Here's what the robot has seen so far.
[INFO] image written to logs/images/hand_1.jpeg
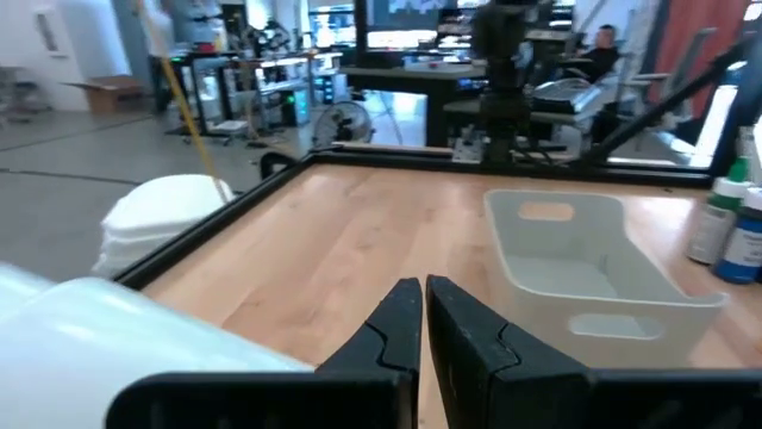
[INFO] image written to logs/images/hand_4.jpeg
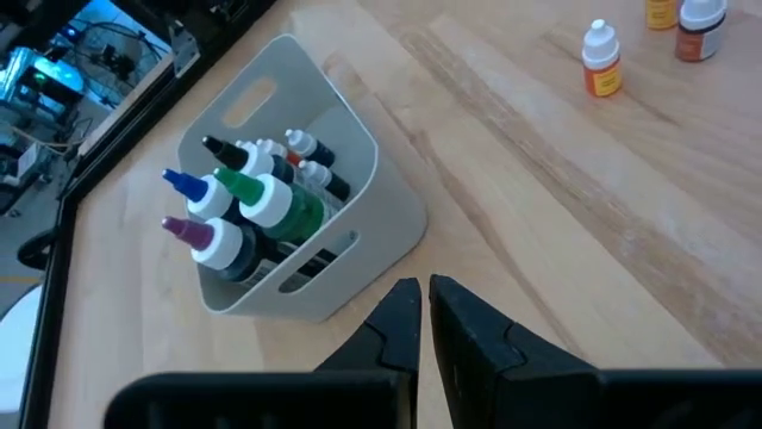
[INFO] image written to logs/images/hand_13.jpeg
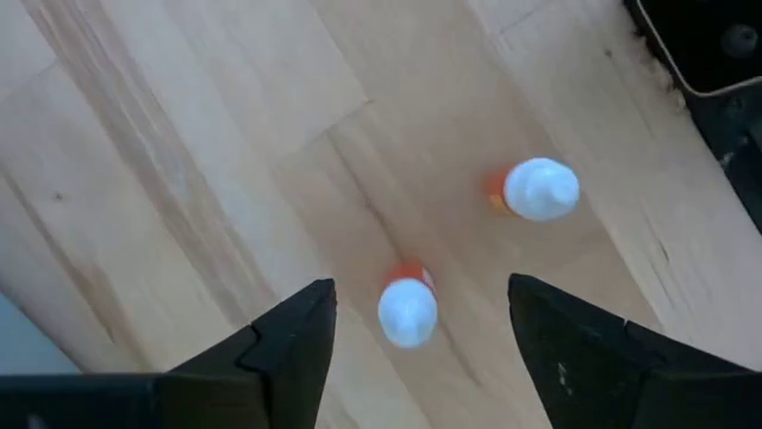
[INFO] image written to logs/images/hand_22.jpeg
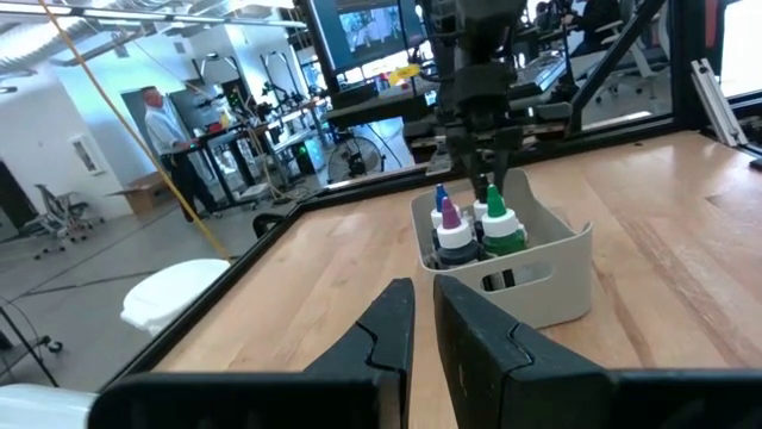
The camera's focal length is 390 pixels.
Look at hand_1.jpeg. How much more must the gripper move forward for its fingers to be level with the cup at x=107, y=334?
12 mm ahead.
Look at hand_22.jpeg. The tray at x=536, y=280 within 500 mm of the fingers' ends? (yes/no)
yes
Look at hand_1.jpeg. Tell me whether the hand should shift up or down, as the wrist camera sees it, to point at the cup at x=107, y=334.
Shift down, then it points at the cup at x=107, y=334.
